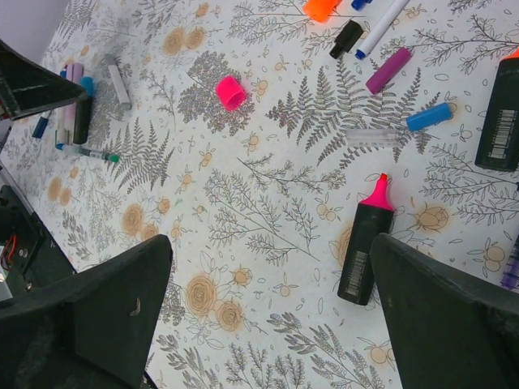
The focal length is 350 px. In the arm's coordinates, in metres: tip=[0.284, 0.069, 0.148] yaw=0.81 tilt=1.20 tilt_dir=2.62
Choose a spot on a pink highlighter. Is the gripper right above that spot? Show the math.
Pink highlighter: at (373, 222)
Where the gripper would land: (372, 262)
Offset right in the image ≈ 0.007 m
Offset up in the image ≈ 0.027 m
Image right, in the arm's axes = (cos(yaw), sin(yaw)) = (cos(0.81), sin(0.81)) = (0.689, 0.724)
Image up, in the arm's axes = (-sin(yaw), cos(yaw)) = (-0.724, 0.689)
Move = offset right * image right + offset up * image up = 0.007 * (0.689, 0.724) + 0.027 * (-0.724, 0.689) = (-0.015, 0.024) m
New position = tip + move = (0.284, 0.069) + (-0.015, 0.024) = (0.269, 0.093) m
Distance to move = sqrt((-0.015)^2 + 0.024^2) = 0.028 m
Lined up (within 0.02 m)? 0.028 >= 0.02, so no
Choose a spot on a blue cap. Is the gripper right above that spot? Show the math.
Blue cap: at (427, 117)
Where the gripper would land: (372, 262)
Offset right in the image ≈ 0.052 m
Offset up in the image ≈ 0.102 m
Image right, in the arm's axes = (cos(yaw), sin(yaw)) = (cos(0.81), sin(0.81)) = (0.689, 0.724)
Image up, in the arm's axes = (-sin(yaw), cos(yaw)) = (-0.724, 0.689)
Move = offset right * image right + offset up * image up = 0.052 * (0.689, 0.724) + 0.102 * (-0.724, 0.689) = (-0.038, 0.108) m
New position = tip + move = (0.284, 0.069) + (-0.038, 0.108) = (0.246, 0.177) m
Distance to move = sqrt((-0.038)^2 + 0.108^2) = 0.114 m
Lined up (within 0.02 m)? 0.114 >= 0.02, so no
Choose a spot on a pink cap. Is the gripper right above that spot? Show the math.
Pink cap: at (229, 89)
Where the gripper would land: (372, 262)
Offset right in the image ≈ -0.131 m
Offset up in the image ≈ 0.184 m
Image right, in the arm's axes = (cos(yaw), sin(yaw)) = (cos(0.81), sin(0.81)) = (0.689, 0.724)
Image up, in the arm's axes = (-sin(yaw), cos(yaw)) = (-0.724, 0.689)
Move = offset right * image right + offset up * image up = -0.131 * (0.689, 0.724) + 0.184 * (-0.724, 0.689) = (-0.223, 0.032) m
New position = tip + move = (0.284, 0.069) + (-0.223, 0.032) = (0.061, 0.101) m
Distance to move = sqrt((-0.223)^2 + 0.032^2) = 0.225 m
Lined up (within 0.02 m)? 0.225 >= 0.02, so no
